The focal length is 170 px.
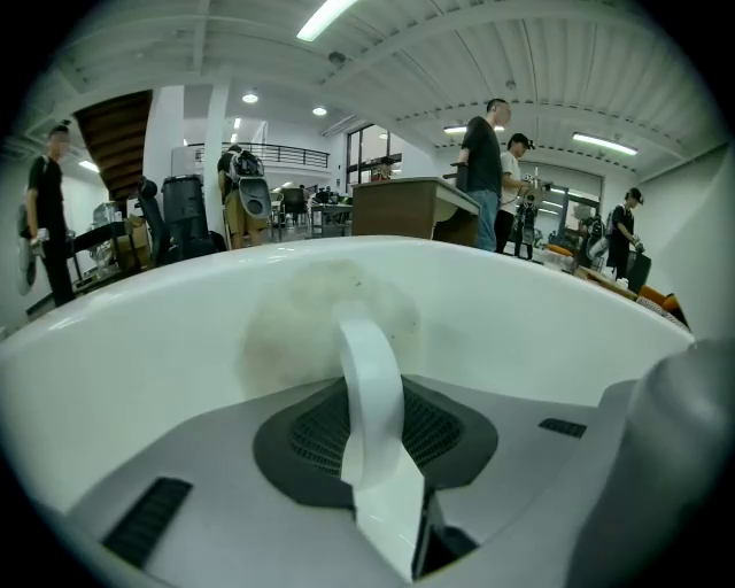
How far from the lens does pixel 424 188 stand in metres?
0.583

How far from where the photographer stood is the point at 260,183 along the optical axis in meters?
1.351

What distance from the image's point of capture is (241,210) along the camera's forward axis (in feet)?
4.492

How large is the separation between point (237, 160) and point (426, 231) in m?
1.869

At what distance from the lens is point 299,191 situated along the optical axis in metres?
3.669

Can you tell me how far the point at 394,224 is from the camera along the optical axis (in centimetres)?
73.0

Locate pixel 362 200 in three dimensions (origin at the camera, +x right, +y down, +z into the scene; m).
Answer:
(-0.034, -0.465, 0.803)

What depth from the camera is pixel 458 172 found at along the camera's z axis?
76.3cm

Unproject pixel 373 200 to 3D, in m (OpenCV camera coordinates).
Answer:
(0.022, -0.439, 0.759)

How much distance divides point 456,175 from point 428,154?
514.7cm

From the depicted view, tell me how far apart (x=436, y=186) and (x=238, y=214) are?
5.767 feet

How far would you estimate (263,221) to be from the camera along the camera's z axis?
1.573 metres

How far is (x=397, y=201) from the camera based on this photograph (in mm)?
677

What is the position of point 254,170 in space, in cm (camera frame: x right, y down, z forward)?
(-111.8, -120.6, 130.4)

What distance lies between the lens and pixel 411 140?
11.668 ft
